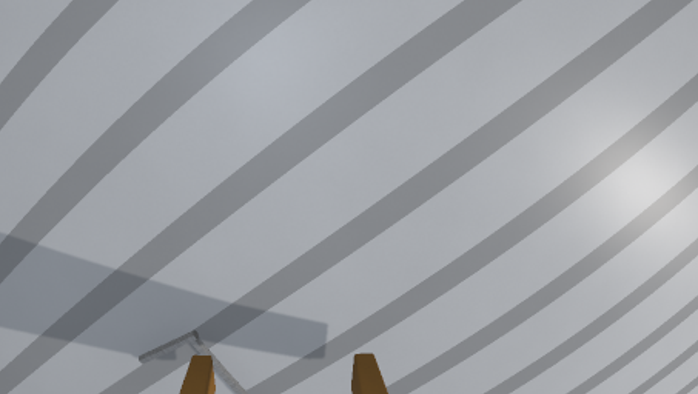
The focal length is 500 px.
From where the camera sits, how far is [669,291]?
166 millimetres

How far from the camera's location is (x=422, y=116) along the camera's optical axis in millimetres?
125

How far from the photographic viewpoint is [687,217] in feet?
0.501

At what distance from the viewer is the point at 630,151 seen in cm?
13.8

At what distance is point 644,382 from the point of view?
0.613 feet

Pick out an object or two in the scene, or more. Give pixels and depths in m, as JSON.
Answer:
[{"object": "hex key", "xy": [219, 371], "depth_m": 0.146}]

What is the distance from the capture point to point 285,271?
0.138 m

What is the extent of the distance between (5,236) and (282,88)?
0.302ft

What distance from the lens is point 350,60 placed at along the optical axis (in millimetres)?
117

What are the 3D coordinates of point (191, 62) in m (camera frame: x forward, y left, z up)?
(0.111, 0.037, 0.033)

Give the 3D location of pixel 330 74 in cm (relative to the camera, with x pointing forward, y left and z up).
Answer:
(11.8, 0.4, 3.0)

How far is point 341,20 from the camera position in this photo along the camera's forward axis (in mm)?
113
